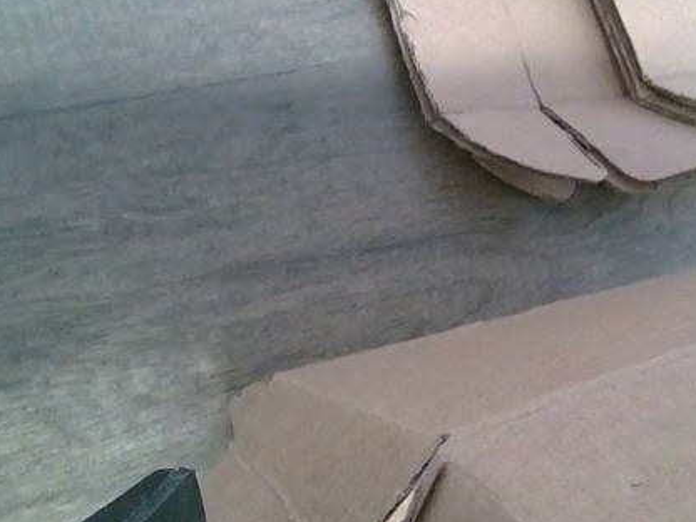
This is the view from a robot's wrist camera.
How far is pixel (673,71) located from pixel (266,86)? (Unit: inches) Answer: That's roughly 7.5 in.
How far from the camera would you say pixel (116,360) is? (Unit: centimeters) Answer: The depth is 21.2 cm.
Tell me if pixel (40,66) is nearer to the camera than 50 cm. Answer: yes
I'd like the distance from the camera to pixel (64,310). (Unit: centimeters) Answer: 21.2 cm, roughly.
